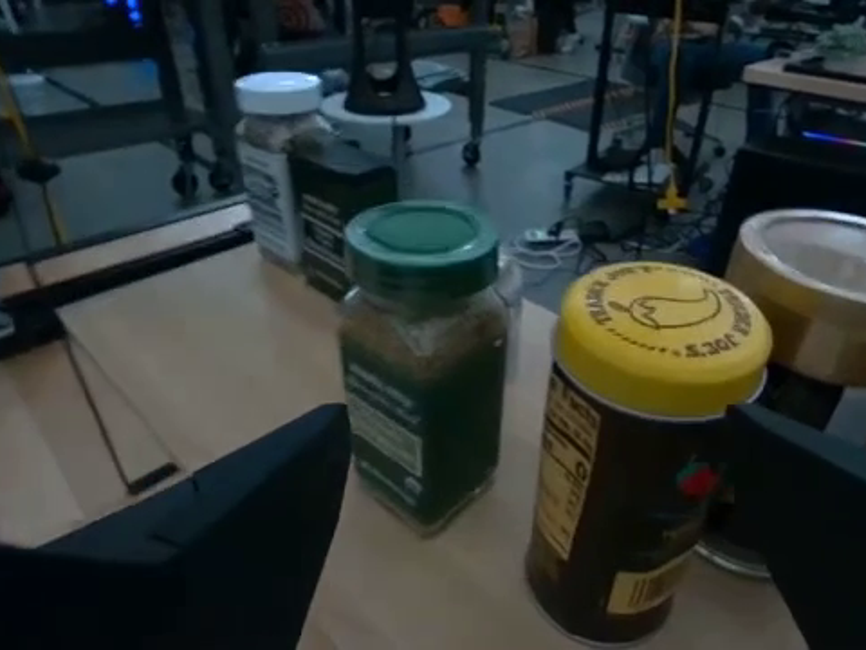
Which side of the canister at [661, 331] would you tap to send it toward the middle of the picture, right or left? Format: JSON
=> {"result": "right"}
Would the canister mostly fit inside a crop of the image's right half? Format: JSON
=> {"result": "yes"}
